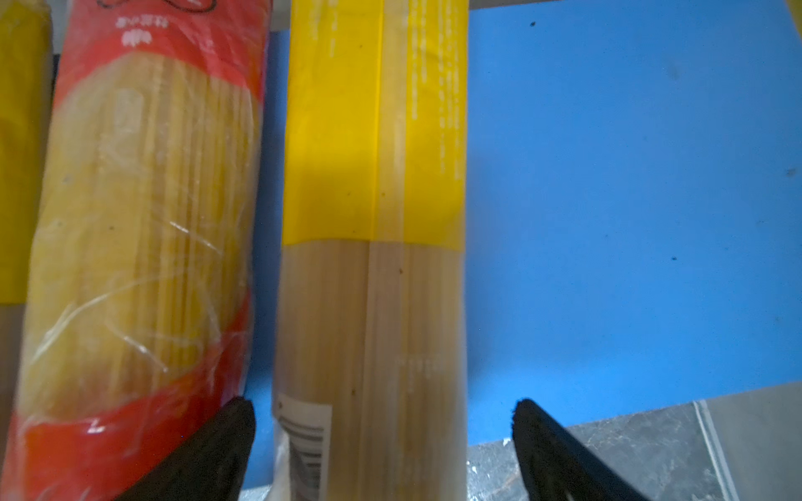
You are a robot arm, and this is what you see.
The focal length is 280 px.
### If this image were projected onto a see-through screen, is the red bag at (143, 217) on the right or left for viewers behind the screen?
Right

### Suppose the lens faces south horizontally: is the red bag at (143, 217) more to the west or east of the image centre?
East

